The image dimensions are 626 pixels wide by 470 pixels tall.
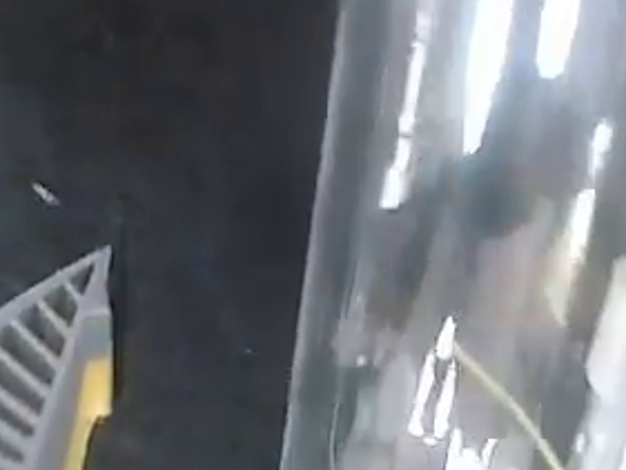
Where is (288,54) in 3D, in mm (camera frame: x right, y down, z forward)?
(-3, -26, 144)

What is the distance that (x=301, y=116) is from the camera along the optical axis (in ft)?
0.481

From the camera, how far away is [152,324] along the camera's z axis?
0.511 feet

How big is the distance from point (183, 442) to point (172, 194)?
41 mm

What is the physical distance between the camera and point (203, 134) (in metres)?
0.147

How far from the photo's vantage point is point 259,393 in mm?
161

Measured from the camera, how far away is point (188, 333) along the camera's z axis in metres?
0.157

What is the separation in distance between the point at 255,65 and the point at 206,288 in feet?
0.115

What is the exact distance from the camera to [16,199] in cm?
14.8

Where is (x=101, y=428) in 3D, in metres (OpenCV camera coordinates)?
(-0.033, 0.030, 0.161)

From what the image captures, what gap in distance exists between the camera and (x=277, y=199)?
0.150 metres

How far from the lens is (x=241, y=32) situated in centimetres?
14.2

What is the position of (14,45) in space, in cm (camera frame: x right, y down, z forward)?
(-4.3, -2.7, 14.0)

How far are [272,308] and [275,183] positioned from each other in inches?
0.78

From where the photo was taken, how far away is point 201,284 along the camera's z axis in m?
0.154

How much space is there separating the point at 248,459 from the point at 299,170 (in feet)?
0.158

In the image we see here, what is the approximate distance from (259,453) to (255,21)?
69 mm
